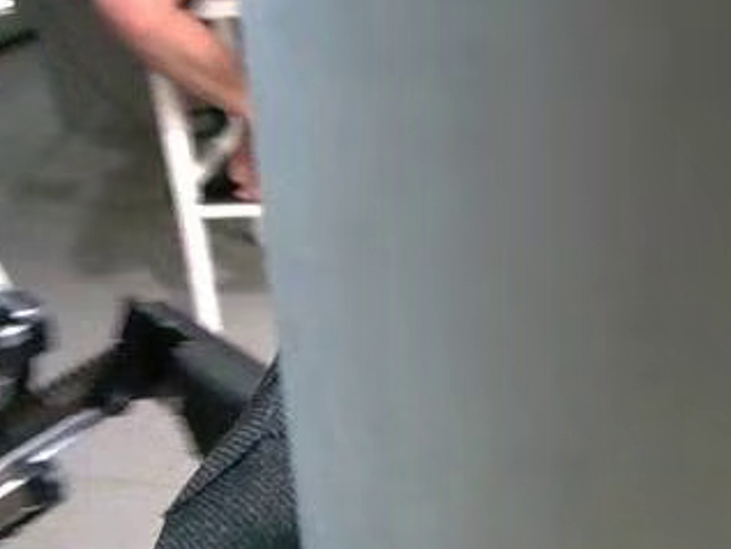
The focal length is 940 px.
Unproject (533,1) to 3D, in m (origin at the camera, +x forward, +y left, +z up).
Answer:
(0.042, -0.008, 0.013)

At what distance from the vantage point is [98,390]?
0.221 meters

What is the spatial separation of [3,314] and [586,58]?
6.96 inches

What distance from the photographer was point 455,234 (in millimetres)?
48

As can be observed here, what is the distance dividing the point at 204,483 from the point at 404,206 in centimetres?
4.0

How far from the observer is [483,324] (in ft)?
0.163

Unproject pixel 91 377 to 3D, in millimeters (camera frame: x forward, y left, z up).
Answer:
(221, 60, -22)

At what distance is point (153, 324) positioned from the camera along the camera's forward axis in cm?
22.4

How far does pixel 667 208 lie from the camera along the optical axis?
0.144 ft

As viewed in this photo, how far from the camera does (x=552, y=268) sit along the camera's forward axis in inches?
1.84

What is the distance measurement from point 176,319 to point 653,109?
0.196 meters

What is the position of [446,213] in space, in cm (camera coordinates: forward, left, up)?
(4.8, -0.4, 0.3)

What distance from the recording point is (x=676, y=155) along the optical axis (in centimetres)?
4.3

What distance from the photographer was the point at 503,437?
0.171 feet

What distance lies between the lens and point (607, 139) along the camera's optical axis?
4.3 cm
